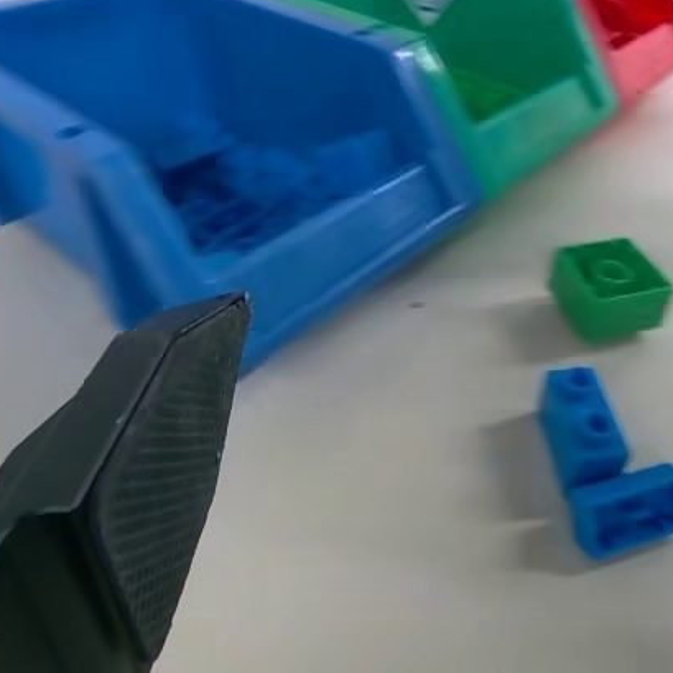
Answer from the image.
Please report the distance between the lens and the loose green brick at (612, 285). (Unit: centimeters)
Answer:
Roughly 22.6 cm.
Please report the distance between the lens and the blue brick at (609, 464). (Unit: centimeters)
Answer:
Roughly 17.1 cm.
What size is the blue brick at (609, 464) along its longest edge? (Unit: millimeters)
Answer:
I make the blue brick at (609, 464) about 34 mm.
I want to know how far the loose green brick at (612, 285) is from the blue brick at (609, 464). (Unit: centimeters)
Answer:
7.4 cm or so.
